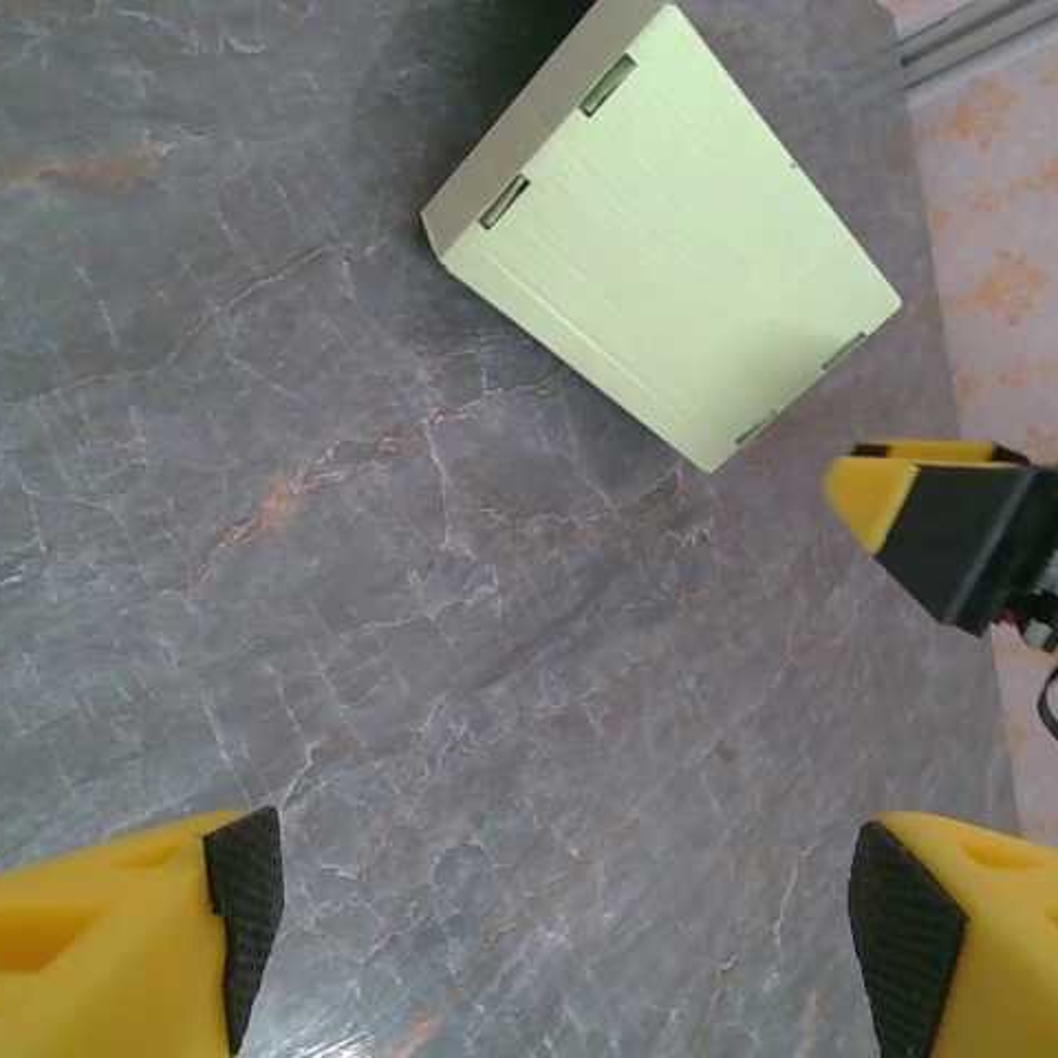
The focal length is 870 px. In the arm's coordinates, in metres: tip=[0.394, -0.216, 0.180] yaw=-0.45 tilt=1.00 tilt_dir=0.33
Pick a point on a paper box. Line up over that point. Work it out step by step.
Paper box: at (657, 232)
Going straight down, the gripper lands at: (63, 768)
Gap right in the image: about 0.144 m
Gap up in the image: about 0.167 m
Image right, in the arm's axes = (cos(yaw), sin(yaw)) = (cos(-0.45), sin(-0.45)) = (0.900, -0.435)
Image up, in the arm's axes = (-sin(yaw), cos(yaw)) = (0.435, 0.900)
Move = gap right * image right + gap up * image up = 0.144 * (0.900, -0.435) + 0.167 * (0.435, 0.900) = (0.202, 0.088) m
Target = tip + move = (0.394, -0.216) + (0.202, 0.088) = (0.596, -0.128) m
Length of the move = sqrt(0.202^2 + 0.088^2) = 0.220 m
Lined up to begin with (within 0.02 m)? 0.220 >= 0.02, so no
